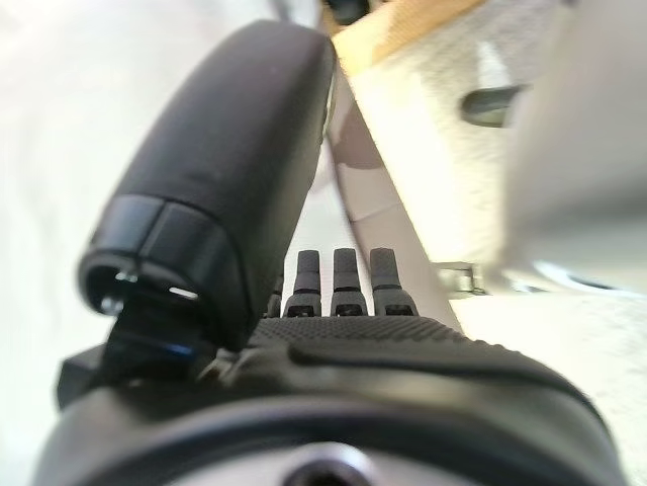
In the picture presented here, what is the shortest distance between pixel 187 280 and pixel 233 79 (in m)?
0.045

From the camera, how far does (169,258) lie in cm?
4.8

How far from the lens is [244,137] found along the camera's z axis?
0.194 feet

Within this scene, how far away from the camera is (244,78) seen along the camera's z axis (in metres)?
0.066

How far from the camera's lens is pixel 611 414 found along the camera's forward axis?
2.309 feet

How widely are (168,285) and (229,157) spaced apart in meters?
0.025

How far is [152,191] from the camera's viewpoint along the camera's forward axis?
53 millimetres

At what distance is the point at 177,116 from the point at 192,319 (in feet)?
0.131

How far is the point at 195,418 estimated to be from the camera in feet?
0.153

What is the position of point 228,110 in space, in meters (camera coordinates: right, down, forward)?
(-0.014, -0.026, 0.061)

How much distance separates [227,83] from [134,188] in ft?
0.099

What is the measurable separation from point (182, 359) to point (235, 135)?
42 millimetres

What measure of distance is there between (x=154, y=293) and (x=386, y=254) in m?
0.110

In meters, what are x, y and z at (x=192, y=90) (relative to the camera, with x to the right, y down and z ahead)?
(-0.023, -0.032, 0.066)

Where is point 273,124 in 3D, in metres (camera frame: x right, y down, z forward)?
(-0.005, -0.025, 0.064)

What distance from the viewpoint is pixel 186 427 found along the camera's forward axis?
46 millimetres

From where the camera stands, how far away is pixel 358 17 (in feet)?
2.306

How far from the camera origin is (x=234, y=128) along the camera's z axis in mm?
59
